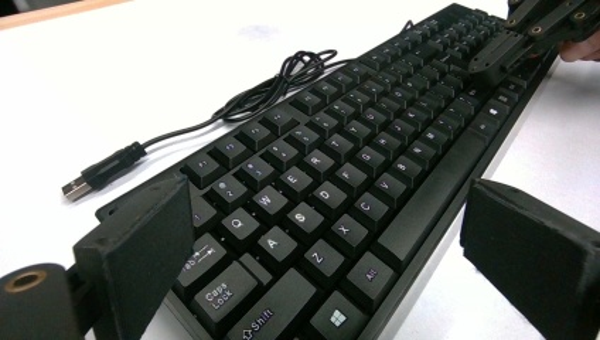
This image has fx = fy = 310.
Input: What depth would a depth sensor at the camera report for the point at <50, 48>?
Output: 273mm
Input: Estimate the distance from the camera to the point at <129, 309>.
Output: 64mm
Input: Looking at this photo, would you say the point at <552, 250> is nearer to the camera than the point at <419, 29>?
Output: yes
